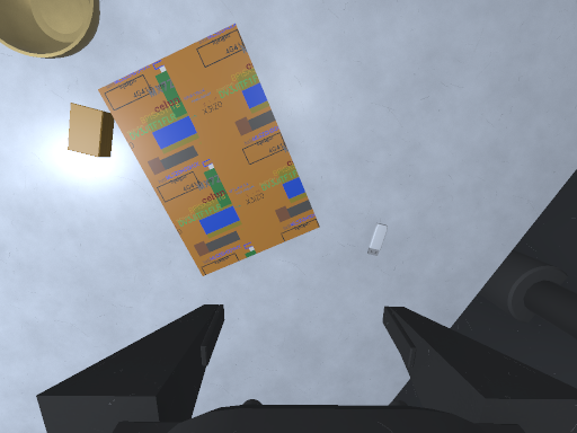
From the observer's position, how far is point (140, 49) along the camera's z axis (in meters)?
0.28

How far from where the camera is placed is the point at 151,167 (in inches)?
11.15

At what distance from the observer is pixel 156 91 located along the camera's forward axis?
0.27m

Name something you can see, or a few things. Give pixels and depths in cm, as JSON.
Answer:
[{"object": "block", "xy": [90, 131], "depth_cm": 27.9}, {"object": "book", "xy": [212, 150], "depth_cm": 28.1}, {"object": "plug", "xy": [376, 239], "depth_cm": 33.5}]

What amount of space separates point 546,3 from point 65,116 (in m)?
0.56

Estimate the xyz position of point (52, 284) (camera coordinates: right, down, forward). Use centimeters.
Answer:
(-31.9, 9.2, 34.2)

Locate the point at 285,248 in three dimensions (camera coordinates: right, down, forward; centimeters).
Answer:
(-0.4, 4.3, 34.2)

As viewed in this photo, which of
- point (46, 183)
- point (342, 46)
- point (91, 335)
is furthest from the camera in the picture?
point (91, 335)

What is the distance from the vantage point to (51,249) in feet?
1.08

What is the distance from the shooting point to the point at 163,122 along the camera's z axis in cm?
27.3

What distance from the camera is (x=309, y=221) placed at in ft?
1.00

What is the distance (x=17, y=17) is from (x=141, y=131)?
16.4 centimetres

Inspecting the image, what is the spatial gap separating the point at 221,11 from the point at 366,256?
0.34 meters

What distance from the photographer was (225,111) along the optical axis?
27.2 centimetres

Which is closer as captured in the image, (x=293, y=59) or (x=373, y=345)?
(x=293, y=59)

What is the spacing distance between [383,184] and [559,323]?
0.27 metres

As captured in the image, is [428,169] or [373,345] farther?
[373,345]

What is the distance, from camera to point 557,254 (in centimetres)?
36.9
